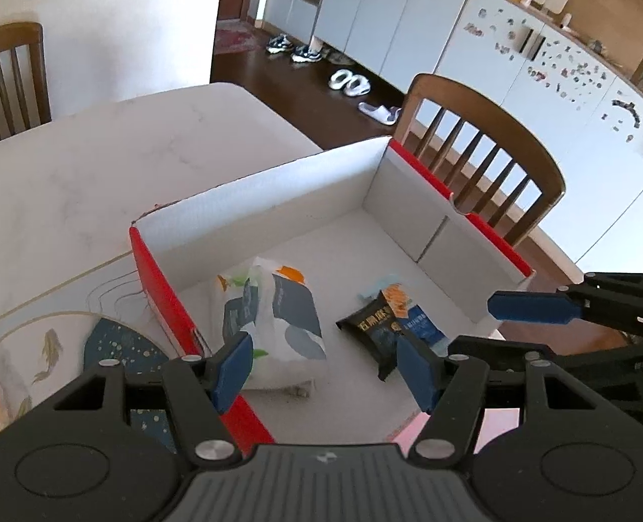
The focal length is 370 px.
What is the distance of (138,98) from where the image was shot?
0.50 m

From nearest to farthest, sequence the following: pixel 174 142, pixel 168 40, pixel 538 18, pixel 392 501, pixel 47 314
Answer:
pixel 392 501
pixel 47 314
pixel 174 142
pixel 168 40
pixel 538 18

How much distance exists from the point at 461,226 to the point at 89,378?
0.35 m

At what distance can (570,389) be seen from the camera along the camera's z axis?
0.242 ft

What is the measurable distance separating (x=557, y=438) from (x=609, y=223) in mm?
1916

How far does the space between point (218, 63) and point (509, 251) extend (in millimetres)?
2366

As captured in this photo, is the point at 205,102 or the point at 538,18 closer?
the point at 205,102

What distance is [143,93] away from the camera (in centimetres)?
111.1

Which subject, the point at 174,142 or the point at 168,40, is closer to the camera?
the point at 174,142

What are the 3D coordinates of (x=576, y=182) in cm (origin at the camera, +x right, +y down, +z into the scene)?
(122.5, -36.9, 147.6)

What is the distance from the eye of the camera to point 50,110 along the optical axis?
2.789ft

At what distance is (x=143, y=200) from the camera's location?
0.39 meters

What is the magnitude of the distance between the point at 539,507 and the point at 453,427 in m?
0.03

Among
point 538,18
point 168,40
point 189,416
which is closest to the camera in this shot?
point 189,416

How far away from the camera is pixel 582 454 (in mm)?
49

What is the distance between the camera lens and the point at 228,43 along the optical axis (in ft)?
7.65

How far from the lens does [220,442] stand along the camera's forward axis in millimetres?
63

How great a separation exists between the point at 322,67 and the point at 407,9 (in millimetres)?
824

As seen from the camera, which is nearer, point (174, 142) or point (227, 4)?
point (174, 142)

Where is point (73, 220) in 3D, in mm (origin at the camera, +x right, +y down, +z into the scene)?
(-275, -43, 350)

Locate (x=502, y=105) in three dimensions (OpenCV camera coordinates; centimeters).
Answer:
(90.3, -77.1, 160.6)

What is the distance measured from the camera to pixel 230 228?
1.049ft

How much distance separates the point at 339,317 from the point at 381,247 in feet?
0.37
